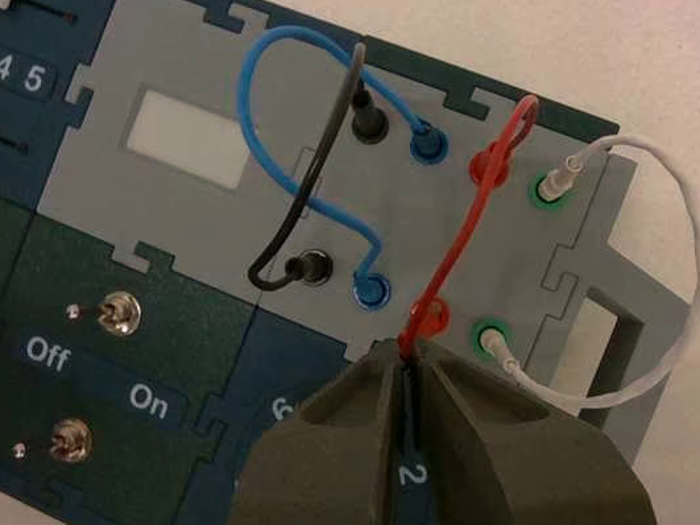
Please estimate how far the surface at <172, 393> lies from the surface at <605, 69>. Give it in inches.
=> That's roughly 10.0 in.
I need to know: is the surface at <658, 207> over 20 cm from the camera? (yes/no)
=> yes
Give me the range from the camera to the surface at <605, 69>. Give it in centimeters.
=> Roughly 27.9 cm from the viewpoint.
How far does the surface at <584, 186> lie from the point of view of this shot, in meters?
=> 0.194 m from the camera.
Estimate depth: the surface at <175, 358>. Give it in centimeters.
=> Looks like 21.6 cm.
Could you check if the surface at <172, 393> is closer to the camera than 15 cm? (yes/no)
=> no
